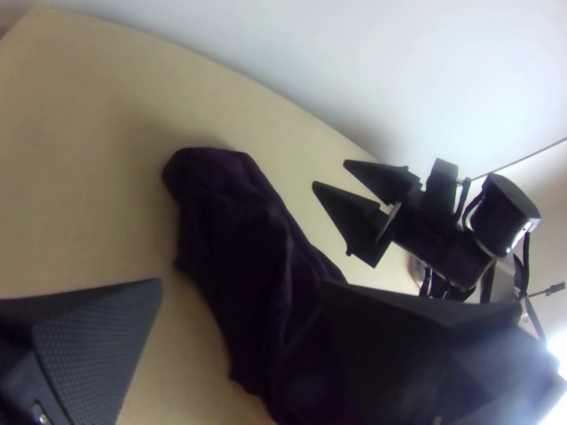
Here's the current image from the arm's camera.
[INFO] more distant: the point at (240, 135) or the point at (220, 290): the point at (240, 135)
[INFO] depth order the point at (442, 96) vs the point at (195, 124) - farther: the point at (442, 96)
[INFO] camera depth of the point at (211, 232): 295 mm
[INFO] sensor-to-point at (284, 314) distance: 289 mm
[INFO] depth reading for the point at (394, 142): 841 mm
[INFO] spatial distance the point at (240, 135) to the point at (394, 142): 622 mm
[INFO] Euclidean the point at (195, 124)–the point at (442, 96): 671 mm
